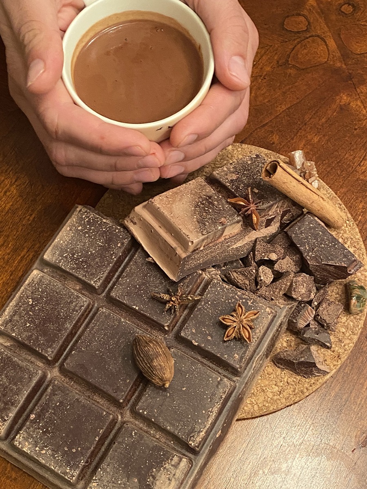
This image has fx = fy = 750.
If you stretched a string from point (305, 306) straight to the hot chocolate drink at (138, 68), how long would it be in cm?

21.3 centimetres

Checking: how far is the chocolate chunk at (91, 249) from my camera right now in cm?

53.5 centimetres

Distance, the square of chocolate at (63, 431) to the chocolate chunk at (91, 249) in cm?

12.8 centimetres

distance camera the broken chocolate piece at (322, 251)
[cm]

56.2 centimetres

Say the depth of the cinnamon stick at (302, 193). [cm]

55.5 centimetres

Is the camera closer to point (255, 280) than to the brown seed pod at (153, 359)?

nope

